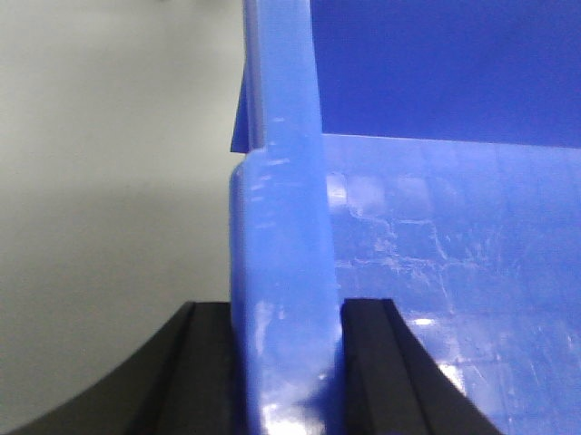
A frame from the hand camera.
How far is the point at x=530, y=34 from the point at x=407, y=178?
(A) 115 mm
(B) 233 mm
A

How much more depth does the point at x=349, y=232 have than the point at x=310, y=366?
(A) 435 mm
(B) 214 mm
B

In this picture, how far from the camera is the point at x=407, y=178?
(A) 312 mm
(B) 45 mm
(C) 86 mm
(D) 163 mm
A

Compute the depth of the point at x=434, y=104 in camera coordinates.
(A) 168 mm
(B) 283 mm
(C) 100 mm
B

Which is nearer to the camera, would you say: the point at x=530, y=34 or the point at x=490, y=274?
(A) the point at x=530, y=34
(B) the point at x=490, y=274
A

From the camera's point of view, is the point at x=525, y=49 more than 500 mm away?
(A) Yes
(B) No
B

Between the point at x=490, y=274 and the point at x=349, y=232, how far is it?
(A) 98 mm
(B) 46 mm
A

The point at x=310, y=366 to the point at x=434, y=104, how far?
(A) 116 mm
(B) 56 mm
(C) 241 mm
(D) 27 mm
C

